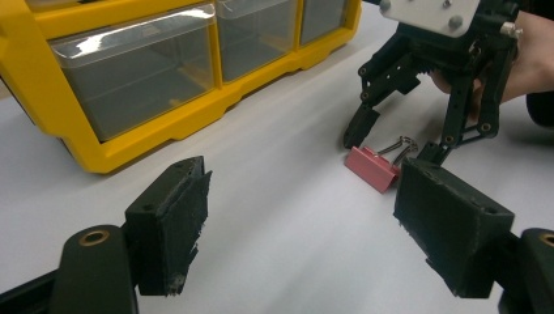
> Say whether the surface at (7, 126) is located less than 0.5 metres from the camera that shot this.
yes
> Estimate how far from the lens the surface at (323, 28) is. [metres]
0.376 metres
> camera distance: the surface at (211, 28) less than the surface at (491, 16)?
no
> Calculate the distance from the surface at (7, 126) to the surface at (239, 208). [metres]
0.242 metres
